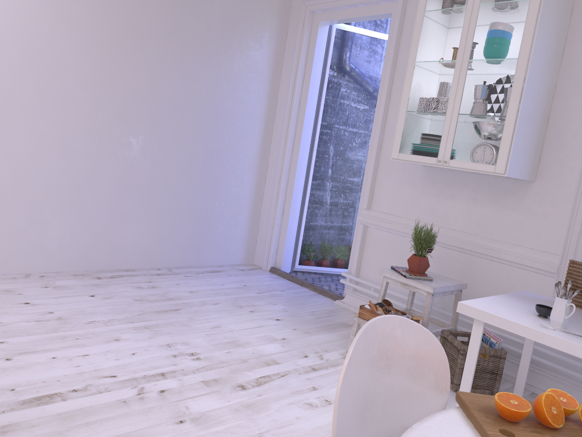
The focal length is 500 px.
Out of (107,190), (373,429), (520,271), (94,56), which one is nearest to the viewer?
(373,429)

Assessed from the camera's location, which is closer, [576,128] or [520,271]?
[576,128]

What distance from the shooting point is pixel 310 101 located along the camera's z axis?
15.5 feet

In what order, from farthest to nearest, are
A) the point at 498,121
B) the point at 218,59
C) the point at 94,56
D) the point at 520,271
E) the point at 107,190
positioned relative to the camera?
the point at 218,59 → the point at 107,190 → the point at 94,56 → the point at 520,271 → the point at 498,121

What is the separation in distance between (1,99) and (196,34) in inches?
63.5

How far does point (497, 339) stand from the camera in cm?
289

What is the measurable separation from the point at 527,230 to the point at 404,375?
225cm

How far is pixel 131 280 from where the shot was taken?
13.1 ft

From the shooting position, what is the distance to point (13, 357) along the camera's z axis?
2455 millimetres

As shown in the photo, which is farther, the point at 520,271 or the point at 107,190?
the point at 107,190

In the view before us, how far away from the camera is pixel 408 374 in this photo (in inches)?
49.6

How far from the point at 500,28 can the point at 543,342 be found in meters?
1.80

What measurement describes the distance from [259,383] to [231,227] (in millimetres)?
2462

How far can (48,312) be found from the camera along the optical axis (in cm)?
308

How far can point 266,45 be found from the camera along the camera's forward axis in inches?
186

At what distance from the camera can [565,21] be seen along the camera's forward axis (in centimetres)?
294

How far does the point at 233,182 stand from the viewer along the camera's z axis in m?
4.81

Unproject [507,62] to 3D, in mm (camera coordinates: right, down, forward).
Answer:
(1223, -879, 2851)

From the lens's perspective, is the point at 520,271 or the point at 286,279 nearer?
the point at 520,271

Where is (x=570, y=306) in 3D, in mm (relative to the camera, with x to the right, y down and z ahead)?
(1463, 459, 2635)

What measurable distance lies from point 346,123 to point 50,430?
378cm

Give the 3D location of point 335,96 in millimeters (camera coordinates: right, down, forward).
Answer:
(426, -1179, 4872)

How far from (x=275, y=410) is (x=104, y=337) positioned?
113 cm
